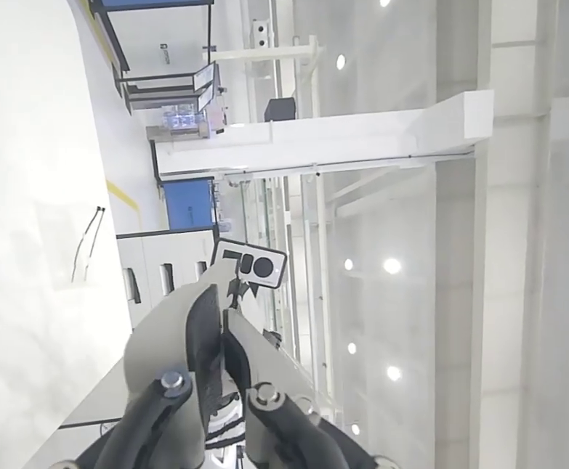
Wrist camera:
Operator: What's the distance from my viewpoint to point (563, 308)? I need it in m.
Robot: Around 2.80 m
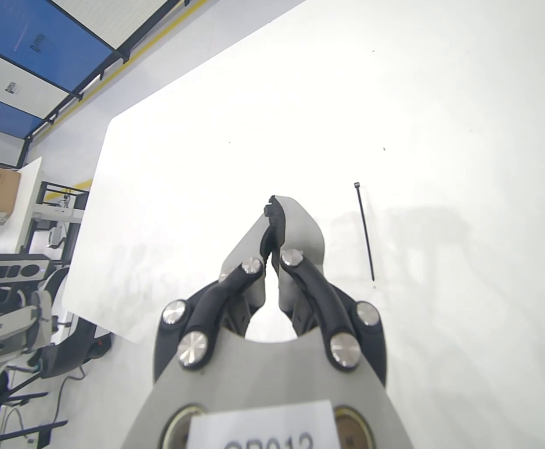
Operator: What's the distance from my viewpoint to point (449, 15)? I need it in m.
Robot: Around 0.19 m
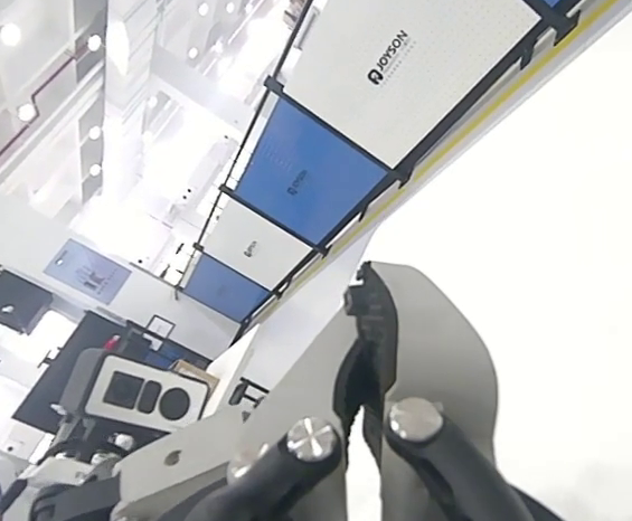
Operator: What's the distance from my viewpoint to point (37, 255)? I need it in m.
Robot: Around 5.79 m
